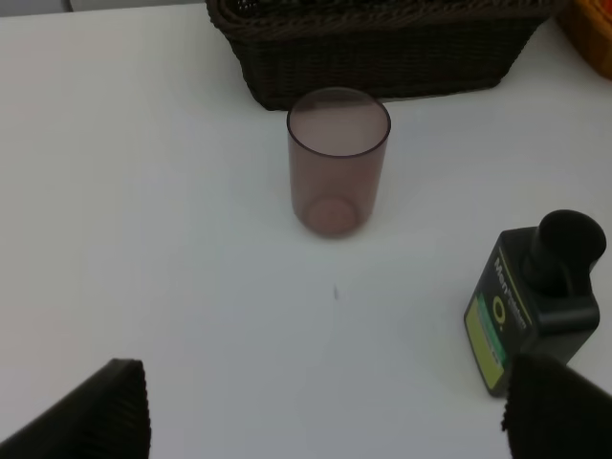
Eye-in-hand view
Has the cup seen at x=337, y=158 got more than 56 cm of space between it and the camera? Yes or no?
no
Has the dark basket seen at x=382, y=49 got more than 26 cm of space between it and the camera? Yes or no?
yes
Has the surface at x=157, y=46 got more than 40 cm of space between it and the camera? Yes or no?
yes
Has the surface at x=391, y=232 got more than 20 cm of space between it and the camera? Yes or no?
yes
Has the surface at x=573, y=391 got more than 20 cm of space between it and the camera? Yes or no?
no
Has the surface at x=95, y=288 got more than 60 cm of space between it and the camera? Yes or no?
no
